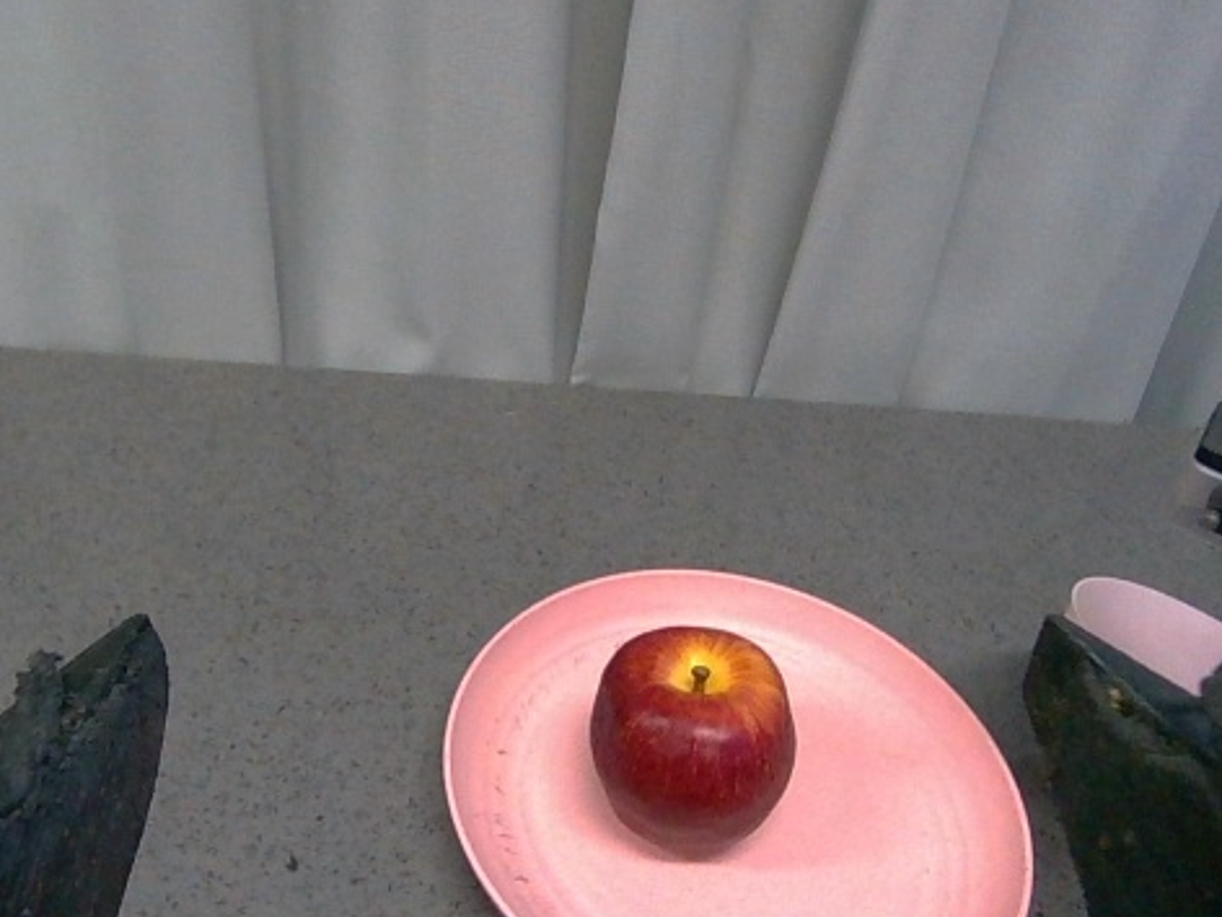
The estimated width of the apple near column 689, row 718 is 7.2 cm.
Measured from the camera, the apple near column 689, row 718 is 36.2 cm away.
